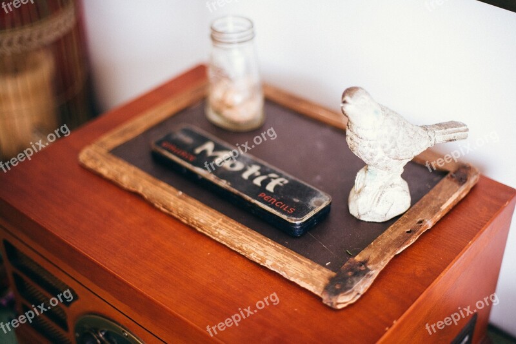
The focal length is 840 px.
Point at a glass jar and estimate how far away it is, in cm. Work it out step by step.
Position in the image: (235, 77)
Edge pixels: (231, 16), (237, 131)
Apparent size = sqrt((237 - 231)^2 + (131 - 16)^2) = 115 px
Real size: about 12.1 cm
Depth = focal length * real size / apparent size = 840 * 12.1 / 115 = 88.4 cm
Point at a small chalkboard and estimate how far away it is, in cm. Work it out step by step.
Position in the image: (295, 155)
Edge pixels: (95, 142), (424, 230)
Apparent size = sqrt((424 - 95)^2 + (230 - 142)^2) = 341 px
Real size: about 32.5 cm
Depth = focal length * real size / apparent size = 840 * 32.5 / 341 = 80.1 cm
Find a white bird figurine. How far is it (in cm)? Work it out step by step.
Position in the image: (386, 153)
Edge pixels: (377, 221), (391, 110)
Apparent size = sqrt((391 - 377)^2 + (221 - 110)^2) = 112 px
Real size: about 9.8 cm
Depth = focal length * real size / apparent size = 840 * 9.8 / 112 = 73.5 cm
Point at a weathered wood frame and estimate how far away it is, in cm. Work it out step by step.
Position in the image: (249, 238)
Edge pixels: (82, 154), (414, 238)
Apparent size = sqrt((414 - 82)^2 + (238 - 154)^2) = 342 px
Real size: about 31.4 cm
Depth = focal length * real size / apparent size = 840 * 31.4 / 342 = 77.1 cm
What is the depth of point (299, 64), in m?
0.95
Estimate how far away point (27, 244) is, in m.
0.82
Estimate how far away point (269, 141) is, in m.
0.88
